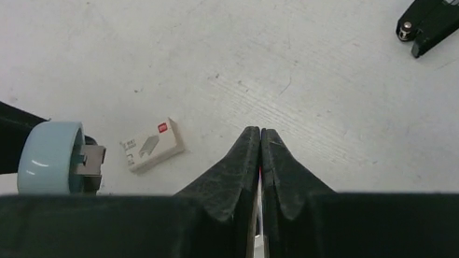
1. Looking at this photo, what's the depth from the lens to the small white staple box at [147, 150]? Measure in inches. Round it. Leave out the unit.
13
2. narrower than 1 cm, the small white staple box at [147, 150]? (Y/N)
N
